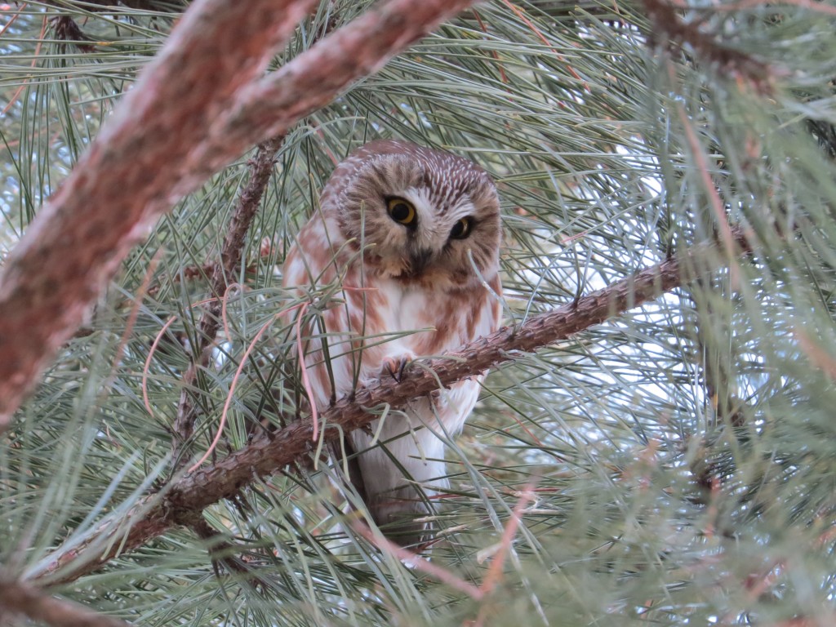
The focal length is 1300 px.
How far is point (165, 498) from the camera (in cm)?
47.3
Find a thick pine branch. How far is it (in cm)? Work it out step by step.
Position in the image: (369, 397)
Opposite edges: (37, 573), (744, 233)
Size in the image = sqrt((744 - 37)^2 + (573 - 233)^2) = 785 px
Actual size: about 28.7 cm
Distance = focal length * actual size / size in the image = 1300 * 28.7 / 785 = 47.5 cm
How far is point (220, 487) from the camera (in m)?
0.48
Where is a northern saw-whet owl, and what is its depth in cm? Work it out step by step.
Position in the image: (401, 307)
Opposite edges: (393, 537), (404, 143)
Size in the image = sqrt((404 - 393)^2 + (537 - 143)^2) = 394 px
Actual size: about 19.0 cm
Distance = focal length * actual size / size in the image = 1300 * 19.0 / 394 = 62.7 cm
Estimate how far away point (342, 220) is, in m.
0.64
